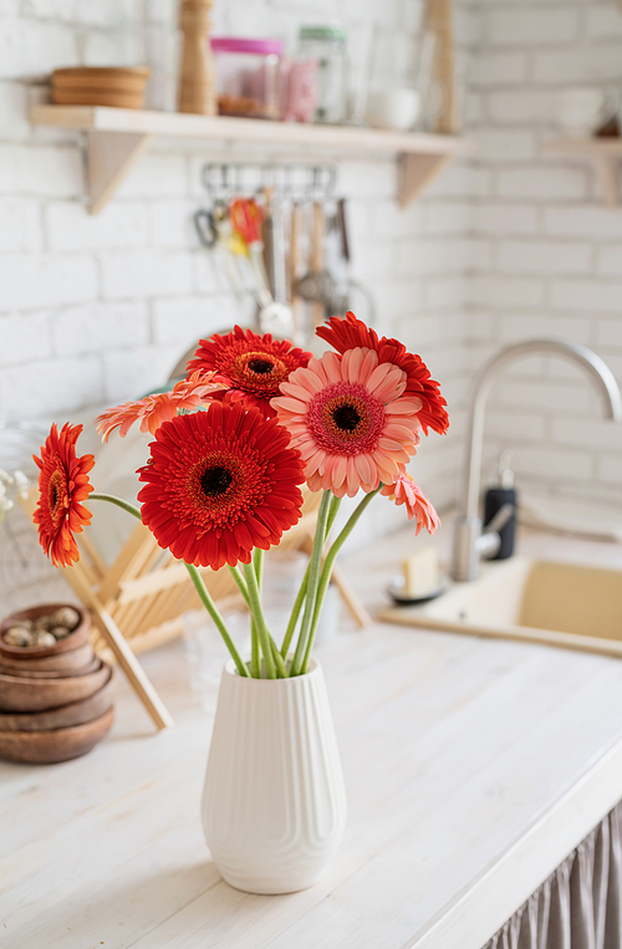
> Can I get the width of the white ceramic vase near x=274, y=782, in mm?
117
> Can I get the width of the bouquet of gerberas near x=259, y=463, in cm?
33.3
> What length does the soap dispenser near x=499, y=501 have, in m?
0.153
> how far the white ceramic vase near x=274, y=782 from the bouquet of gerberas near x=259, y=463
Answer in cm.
29.9
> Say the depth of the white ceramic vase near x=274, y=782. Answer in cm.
139.1
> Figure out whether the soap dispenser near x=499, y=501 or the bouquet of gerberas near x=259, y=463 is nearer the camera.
bouquet of gerberas
